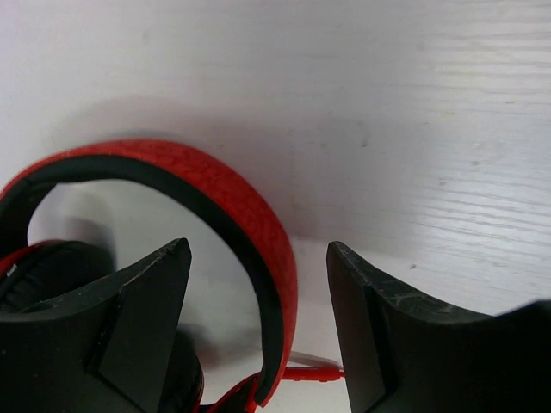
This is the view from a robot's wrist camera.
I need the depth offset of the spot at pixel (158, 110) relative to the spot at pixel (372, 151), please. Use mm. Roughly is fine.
~25 millimetres

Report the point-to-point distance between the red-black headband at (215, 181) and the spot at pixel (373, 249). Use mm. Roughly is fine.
~80 millimetres

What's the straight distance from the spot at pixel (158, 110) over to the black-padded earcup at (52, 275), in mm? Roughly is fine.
~102 millimetres

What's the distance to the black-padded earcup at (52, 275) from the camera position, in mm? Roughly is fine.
~173 millimetres

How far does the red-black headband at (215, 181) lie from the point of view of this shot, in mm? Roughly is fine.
~144 millimetres

